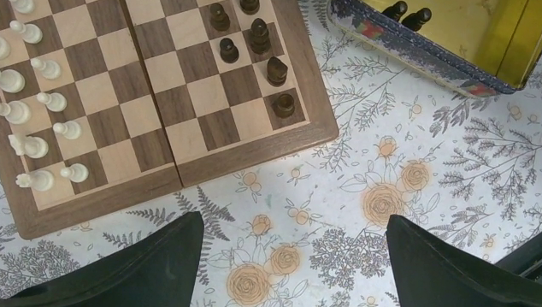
Estimate depth: point [530, 174]. Answer in centimetres.
Answer: 33.8
Give me the depth of point [6, 76]. Answer in centimetres.
Answer: 32.5
dist point [478, 162] to point [189, 18] in centimetres?
Answer: 30.0
Find the distance between point [312, 174] and the camera. Answer in centimetres.
Answer: 34.4
At what distance from the camera does point [309, 234] appear in centimetres?
Answer: 34.0
distance camera point [478, 162]
Answer in centimetres.
Answer: 34.1
depth from camera for point [189, 18]
Answer in centimetres.
Answer: 33.3
Are the camera and point [34, 264] separated by more than 20 centimeters? Answer yes or no.
Answer: yes
